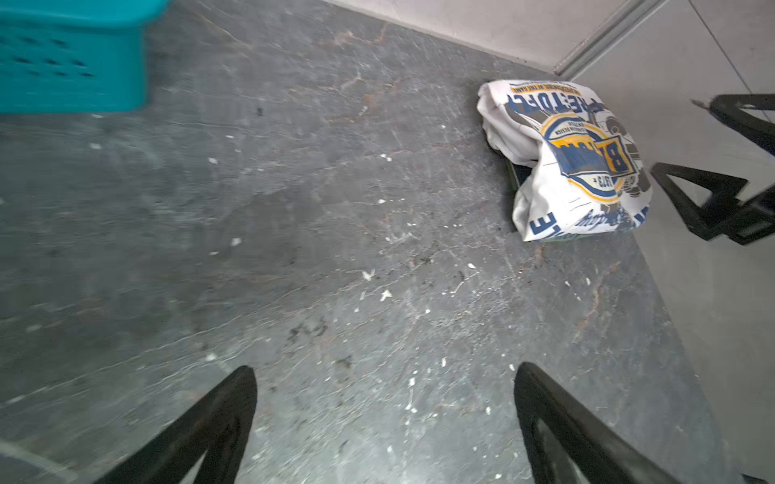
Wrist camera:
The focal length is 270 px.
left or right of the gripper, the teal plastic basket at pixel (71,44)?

Left.

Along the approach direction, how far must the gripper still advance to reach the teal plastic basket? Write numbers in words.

Twelve centimetres.

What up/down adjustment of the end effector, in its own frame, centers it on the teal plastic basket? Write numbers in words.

Up by eleven centimetres.

